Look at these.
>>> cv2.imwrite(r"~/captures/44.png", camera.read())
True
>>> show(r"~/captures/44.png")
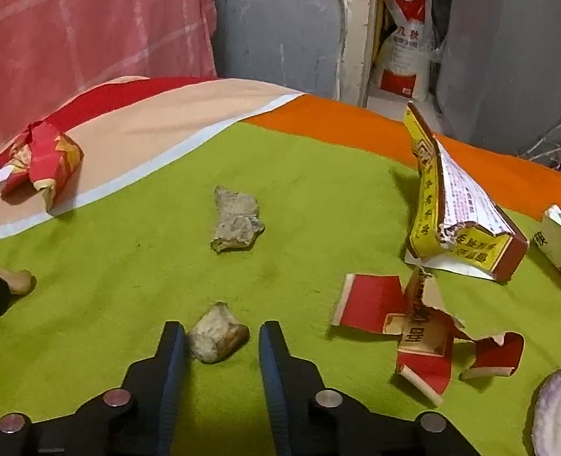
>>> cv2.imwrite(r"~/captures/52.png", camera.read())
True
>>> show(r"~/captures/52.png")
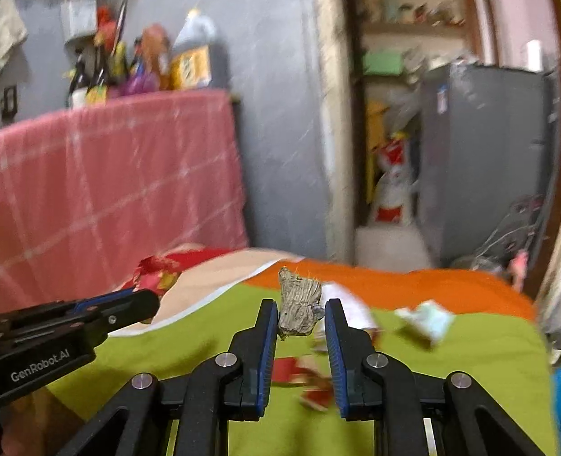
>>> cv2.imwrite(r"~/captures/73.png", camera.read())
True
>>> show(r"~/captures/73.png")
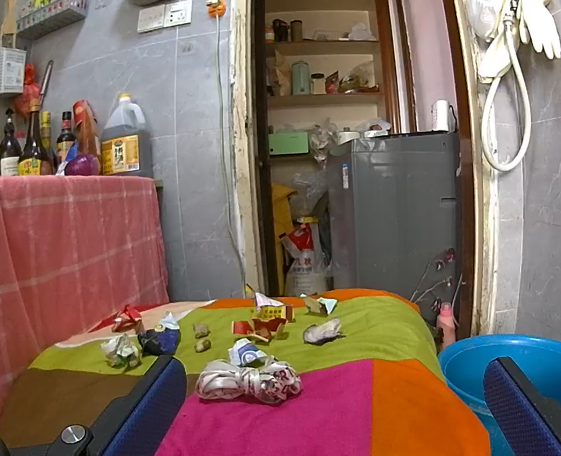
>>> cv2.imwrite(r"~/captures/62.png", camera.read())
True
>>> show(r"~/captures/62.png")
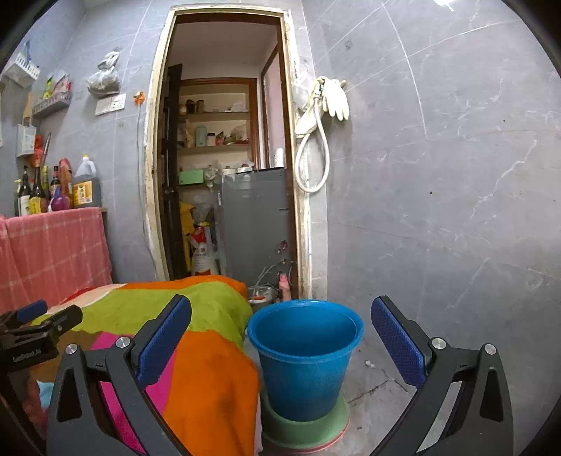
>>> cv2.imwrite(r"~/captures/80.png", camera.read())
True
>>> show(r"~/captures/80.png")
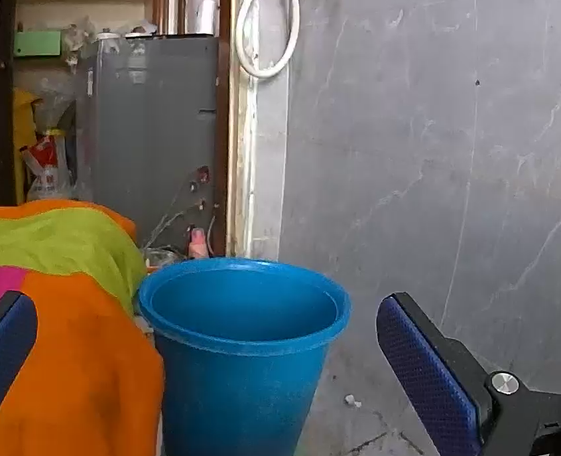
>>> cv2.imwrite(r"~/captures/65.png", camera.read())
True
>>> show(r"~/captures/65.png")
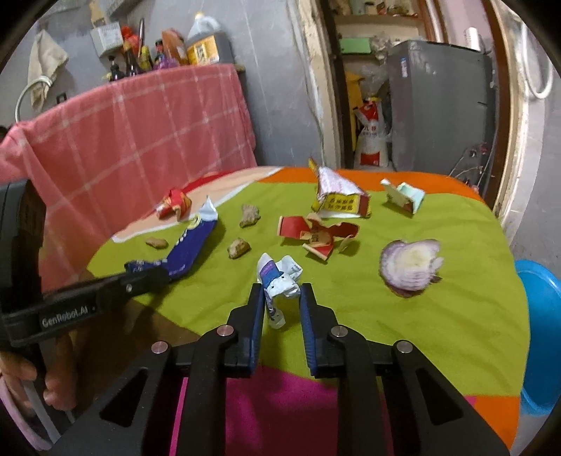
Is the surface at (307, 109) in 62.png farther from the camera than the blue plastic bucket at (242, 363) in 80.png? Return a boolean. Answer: true
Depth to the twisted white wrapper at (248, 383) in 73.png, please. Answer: about 28.7 cm
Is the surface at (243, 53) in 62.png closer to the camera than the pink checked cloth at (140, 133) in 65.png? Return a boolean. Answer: false
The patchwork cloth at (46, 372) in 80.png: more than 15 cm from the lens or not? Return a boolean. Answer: true
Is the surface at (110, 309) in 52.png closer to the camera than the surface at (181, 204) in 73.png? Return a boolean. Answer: true
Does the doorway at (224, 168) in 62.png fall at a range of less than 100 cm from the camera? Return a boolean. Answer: false
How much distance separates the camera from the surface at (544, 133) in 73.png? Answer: about 75.5 cm
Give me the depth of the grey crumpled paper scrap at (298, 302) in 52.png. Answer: about 12.1 cm
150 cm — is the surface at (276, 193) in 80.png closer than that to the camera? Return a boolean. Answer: true
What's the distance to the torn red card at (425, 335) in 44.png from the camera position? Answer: about 11.8 cm
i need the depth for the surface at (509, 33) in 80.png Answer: about 50.3 cm
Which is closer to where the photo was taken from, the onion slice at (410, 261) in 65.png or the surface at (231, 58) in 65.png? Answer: the onion slice at (410, 261) in 65.png
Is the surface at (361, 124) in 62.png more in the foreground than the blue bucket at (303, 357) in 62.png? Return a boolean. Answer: false
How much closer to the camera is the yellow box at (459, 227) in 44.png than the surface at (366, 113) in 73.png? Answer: 208.4 cm
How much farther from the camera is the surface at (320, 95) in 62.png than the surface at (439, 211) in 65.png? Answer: 61.7 cm
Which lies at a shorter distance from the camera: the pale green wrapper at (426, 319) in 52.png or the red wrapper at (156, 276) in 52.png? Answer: the red wrapper
